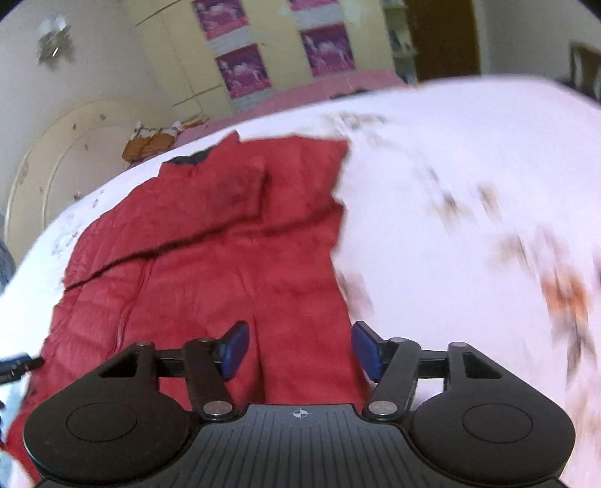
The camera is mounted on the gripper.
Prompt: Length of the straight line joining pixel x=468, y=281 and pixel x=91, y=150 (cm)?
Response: 196.0 cm.

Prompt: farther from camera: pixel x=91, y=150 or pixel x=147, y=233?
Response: Pixel x=91, y=150.

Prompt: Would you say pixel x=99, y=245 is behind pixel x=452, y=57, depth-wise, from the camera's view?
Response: No.

